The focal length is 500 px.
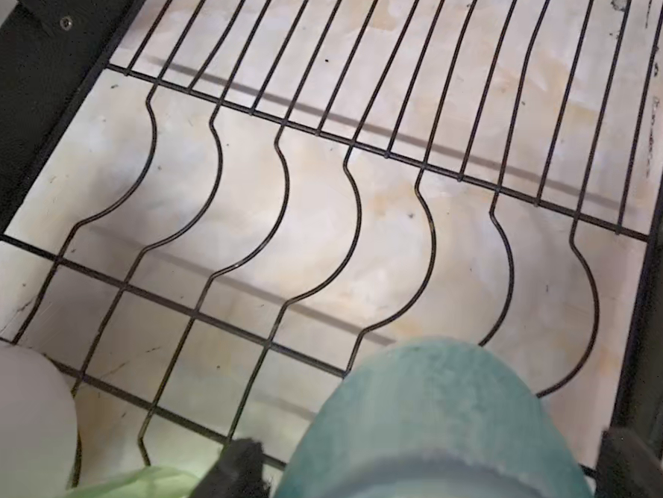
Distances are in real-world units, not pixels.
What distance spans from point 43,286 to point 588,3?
0.287 meters

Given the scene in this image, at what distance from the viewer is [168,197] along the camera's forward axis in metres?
0.251

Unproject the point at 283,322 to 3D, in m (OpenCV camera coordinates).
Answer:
(-0.018, 0.028, 0.224)

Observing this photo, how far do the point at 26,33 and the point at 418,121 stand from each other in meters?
0.173

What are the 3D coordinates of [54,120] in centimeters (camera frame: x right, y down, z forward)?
(-12.9, -5.9, 26.5)

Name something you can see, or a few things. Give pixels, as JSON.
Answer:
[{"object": "teal tumbler", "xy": [419, 399]}]

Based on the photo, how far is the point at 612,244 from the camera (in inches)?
7.74

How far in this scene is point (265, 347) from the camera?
0.221m

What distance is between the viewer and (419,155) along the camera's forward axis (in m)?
0.226

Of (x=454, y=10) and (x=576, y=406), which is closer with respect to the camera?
(x=576, y=406)

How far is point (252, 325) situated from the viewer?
22.7 centimetres

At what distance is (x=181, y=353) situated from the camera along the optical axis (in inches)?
9.18

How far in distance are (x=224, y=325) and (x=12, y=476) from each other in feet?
0.254

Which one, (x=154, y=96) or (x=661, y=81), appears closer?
(x=661, y=81)

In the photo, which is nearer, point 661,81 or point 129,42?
point 661,81

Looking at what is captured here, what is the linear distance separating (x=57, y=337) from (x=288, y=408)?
0.355 feet

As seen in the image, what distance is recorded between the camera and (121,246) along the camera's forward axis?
9.89 inches

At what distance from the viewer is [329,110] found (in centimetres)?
24.3
